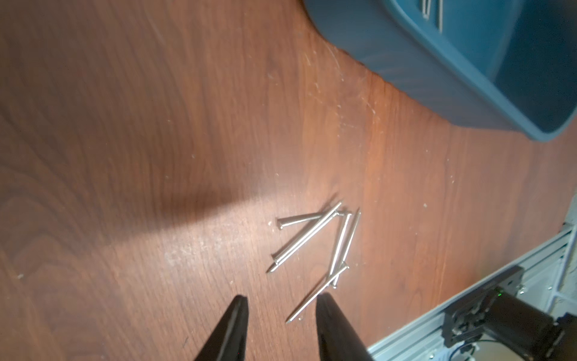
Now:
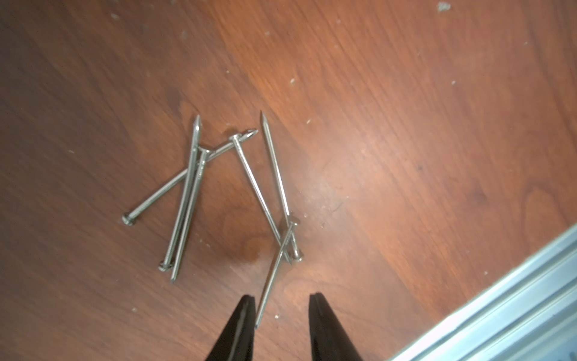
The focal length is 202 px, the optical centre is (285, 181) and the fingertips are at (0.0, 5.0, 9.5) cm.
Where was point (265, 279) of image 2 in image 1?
[309, 291]
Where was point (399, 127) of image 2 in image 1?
[394, 242]
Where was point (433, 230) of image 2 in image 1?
[382, 295]
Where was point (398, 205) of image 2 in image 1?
[378, 276]
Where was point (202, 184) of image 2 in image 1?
[322, 227]
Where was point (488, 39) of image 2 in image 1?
[431, 223]
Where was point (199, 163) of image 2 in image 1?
[329, 218]
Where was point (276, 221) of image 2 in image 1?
[335, 262]
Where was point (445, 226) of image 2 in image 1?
[387, 295]
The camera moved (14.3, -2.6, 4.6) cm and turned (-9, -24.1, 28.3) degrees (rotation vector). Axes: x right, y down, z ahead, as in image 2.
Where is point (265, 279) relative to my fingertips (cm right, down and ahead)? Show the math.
Same point in image 1: (309, 291)
Lens distortion: small
Without the rotation = (309, 291) rotated by (9, 24.1, -28.3) degrees = (450, 222)
Parallax in x = 450 - 265 = 185 px
Pixels from centre = 450 - 285 = 165 px
Depth = (focal length * move right - pixels from centre * move ahead) / parallax = (202 * 14.3 - 165 * 4.6) / 185 = (2888.6 - 759) / 185 = 2129.6 / 185 = 11.5 cm
Right of the camera ≈ -1.2 cm
Down from the camera ≈ 5.2 cm
From the fingertips = (right, down, depth) - fingertips = (-1.2, 5.2, 11.5) - (0.0, 5.0, 9.5) = (-1.2, 0.2, 2.0) cm
Would the fingertips close on that exact spot? no
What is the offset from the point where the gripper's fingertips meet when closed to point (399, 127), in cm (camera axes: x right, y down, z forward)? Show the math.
Same point in image 1: (394, 242)
Lens distortion: small
Without the rotation = (394, 242) rotated by (9, 24.1, -28.3) degrees = (559, 118)
Parallax in x = 559 - 399 = 160 px
Pixels from centre = 559 - 285 = 274 px
Depth = (focal length * move right - pixels from centre * move ahead) / parallax = (202 * 14.3 - 274 * 4.6) / 160 = (2888.6 - 1260.4) / 160 = 1628.2 / 160 = 10.2 cm
Right of the camera = (x - centre x) * depth / focal length = (399 - 285) * 10.2 / 202 = 5.8 cm
Down from the camera = (y - centre y) * depth / focal length = (127 - 181) * 10.2 / 202 = -2.7 cm
From the fingertips = (right, down, depth) - fingertips = (5.8, -2.7, 10.2) - (0.0, 5.0, 9.5) = (5.8, -7.7, 0.7) cm
Would the fingertips close on that exact spot? no
